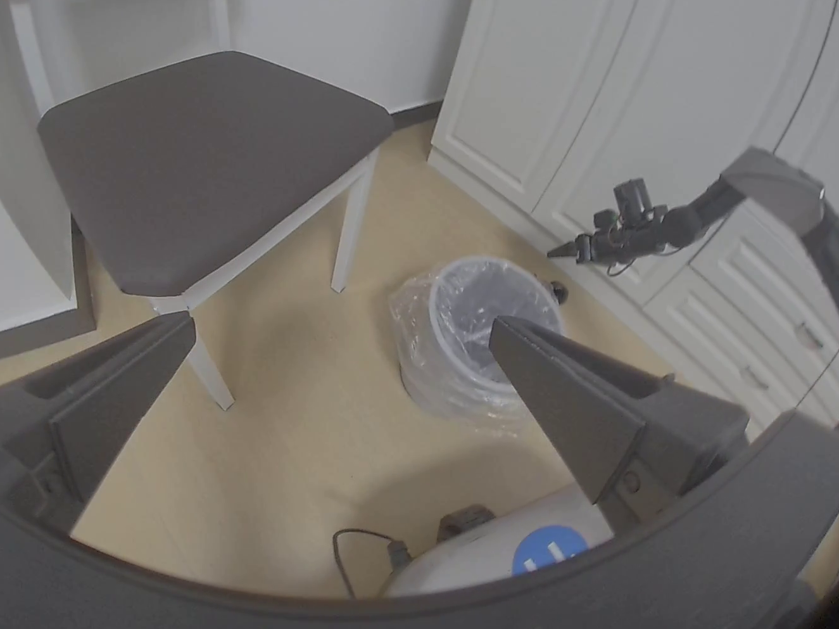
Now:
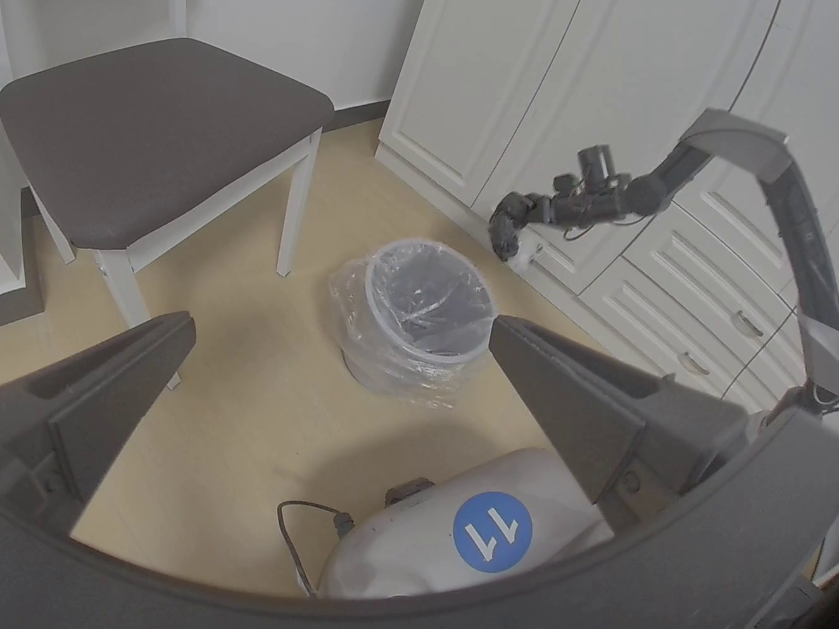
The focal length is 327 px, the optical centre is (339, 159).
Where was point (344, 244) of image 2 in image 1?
[400, 257]
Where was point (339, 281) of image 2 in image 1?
[400, 302]
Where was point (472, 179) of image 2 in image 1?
[531, 185]
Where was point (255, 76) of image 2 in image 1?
[306, 91]
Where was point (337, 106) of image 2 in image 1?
[391, 113]
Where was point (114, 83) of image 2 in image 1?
[158, 106]
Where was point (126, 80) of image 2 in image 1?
[172, 102]
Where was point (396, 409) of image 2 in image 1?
[455, 431]
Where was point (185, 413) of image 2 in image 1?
[238, 435]
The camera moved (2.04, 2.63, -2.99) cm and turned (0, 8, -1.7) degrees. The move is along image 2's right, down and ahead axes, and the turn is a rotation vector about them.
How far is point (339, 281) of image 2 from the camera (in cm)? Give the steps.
Match in image 1: (400, 302)
Lens distortion: too large to triangulate
Estimated depth: about 54.4 cm
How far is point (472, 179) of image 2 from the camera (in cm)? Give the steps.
Match in image 1: (531, 185)
Lens distortion: too large to triangulate
Estimated depth: about 92.0 cm
